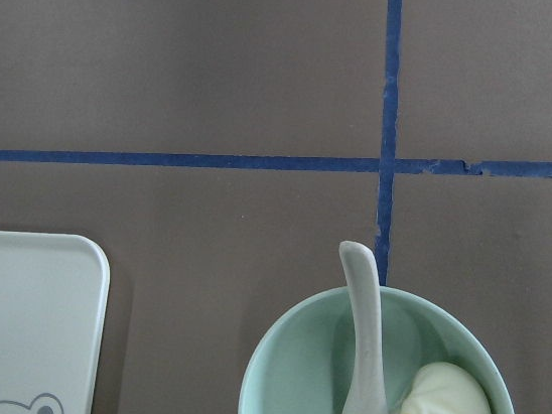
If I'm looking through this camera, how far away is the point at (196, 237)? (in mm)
344 millimeters
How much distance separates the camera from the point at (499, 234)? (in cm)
28.5 centimeters
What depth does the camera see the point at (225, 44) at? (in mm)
369 millimeters
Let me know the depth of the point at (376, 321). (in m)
0.257 meters
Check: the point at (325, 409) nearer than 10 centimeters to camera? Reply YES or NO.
NO
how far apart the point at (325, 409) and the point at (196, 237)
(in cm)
14.7 centimeters
